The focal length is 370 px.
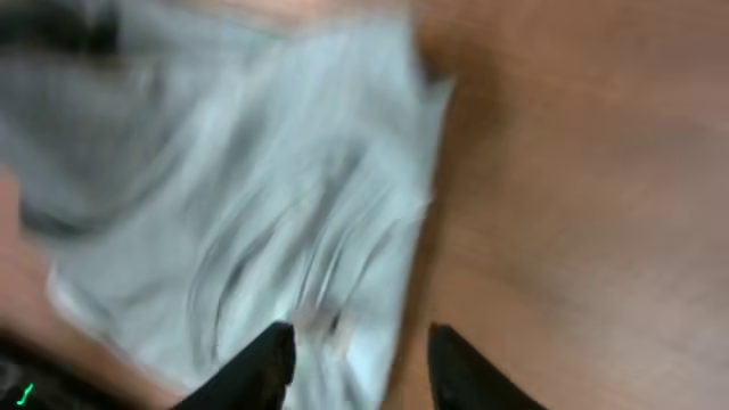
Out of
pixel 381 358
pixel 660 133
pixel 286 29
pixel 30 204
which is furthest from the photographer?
pixel 30 204

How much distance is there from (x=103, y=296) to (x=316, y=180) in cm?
22.3

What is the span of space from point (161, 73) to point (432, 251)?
0.151 meters

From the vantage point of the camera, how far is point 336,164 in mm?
162

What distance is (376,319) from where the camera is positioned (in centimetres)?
19.1

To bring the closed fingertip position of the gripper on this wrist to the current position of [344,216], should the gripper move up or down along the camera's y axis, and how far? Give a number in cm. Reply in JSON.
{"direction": "up", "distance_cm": 2.9}

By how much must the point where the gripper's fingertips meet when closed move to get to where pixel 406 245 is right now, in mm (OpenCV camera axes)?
(21, -16, 73)

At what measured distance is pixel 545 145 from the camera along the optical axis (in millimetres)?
132

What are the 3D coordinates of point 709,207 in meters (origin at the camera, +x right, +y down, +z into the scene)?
(0.117, 0.001, 0.123)

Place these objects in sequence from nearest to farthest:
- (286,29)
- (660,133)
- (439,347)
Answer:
(439,347), (660,133), (286,29)

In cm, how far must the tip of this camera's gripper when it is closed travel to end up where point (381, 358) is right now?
11.8

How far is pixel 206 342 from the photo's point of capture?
25.5 centimetres

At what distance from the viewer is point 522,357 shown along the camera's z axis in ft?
0.569

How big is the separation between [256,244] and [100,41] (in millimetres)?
125

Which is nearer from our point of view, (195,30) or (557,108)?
(557,108)

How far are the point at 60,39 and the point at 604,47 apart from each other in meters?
0.244

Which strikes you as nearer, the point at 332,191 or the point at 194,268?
the point at 332,191

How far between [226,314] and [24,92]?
0.569ft

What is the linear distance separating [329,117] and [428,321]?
0.359 feet

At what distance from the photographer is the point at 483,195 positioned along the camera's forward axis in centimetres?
14.7

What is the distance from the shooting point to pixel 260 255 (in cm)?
20.0

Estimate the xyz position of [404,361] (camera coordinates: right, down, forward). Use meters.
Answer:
(0.024, 0.086, 0.201)

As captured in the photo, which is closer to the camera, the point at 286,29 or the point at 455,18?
the point at 455,18

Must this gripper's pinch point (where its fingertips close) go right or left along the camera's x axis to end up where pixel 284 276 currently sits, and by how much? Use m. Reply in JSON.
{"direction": "left", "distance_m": 0.041}

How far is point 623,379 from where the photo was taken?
0.160 metres

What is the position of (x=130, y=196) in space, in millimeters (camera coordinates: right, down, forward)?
(-139, -4, 221)

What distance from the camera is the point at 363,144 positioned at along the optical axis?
0.500ft
